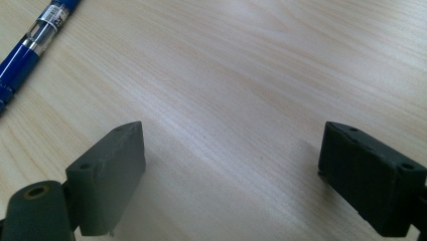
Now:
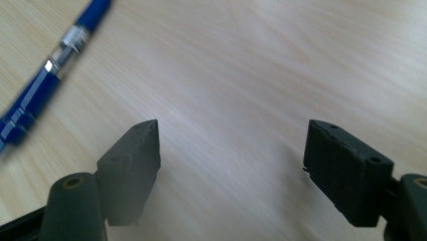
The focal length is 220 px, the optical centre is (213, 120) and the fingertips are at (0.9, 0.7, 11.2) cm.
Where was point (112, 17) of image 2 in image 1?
out of view
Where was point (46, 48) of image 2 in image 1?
[24, 27]
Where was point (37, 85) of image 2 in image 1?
[15, 61]
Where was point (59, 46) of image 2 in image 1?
[37, 24]
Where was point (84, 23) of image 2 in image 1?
[63, 3]
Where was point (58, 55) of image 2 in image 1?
[36, 32]
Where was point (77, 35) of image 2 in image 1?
[54, 13]
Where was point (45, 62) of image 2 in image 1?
[24, 40]
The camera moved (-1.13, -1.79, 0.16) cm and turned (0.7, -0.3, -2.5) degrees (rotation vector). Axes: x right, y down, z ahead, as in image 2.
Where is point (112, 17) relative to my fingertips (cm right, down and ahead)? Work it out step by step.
Match in image 1: out of view, so can't triangulate
Depth by eye ≈ 16.6 cm
Right of the camera ≈ -7.7 cm
Down from the camera ≈ -7.9 cm
From the fingertips = (right, down, depth) - fingertips = (-7.7, -7.9, 16.6) - (0.9, 0.7, 11.2) = (-8.6, -8.6, 5.4) cm
Would the fingertips close on that exact spot? no
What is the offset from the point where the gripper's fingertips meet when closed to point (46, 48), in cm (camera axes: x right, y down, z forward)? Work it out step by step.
Match in image 1: (24, 27)
Lens distortion: small
With the camera's turn undone = (24, 27) rotated by (-0.7, 0.3, 2.5) degrees = (31, 23)
Parallax in y = 23 - 48 = -25 px
Pixels from centre = 23 - 120 = -97 px
Depth = (focal length * move down - pixels from centre * move ahead) / parallax = (220 * (-1.79) - (-97) * 0.16) / (-25) = (-393.8 - (-15.52)) / (-25) = -378.28 / (-25) = 15.1 cm
Right of the camera = (x - centre x) * depth / focal length = (46 - 213) * 15.1 / 220 = -11.5 cm
Down from the camera = (y - centre y) * depth / focal length = (48 - 120) * 15.1 / 220 = -4.9 cm
From the fingertips = (right, down, depth) - fingertips = (-11.5, -4.9, 15.1) - (0.9, 0.7, 11.2) = (-12.4, -5.6, 3.9) cm
Would the fingertips close on that exact spot? no
